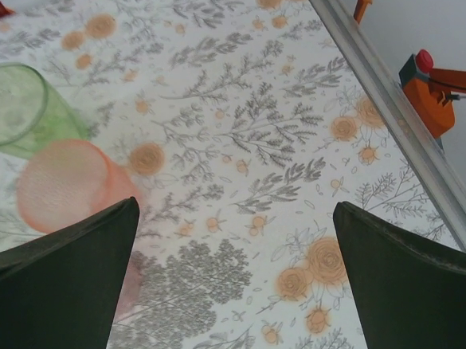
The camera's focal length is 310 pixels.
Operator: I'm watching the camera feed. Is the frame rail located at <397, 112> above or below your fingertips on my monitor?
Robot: above
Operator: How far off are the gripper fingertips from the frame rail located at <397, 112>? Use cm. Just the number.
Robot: 28.5
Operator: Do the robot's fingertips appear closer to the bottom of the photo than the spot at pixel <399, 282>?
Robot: no
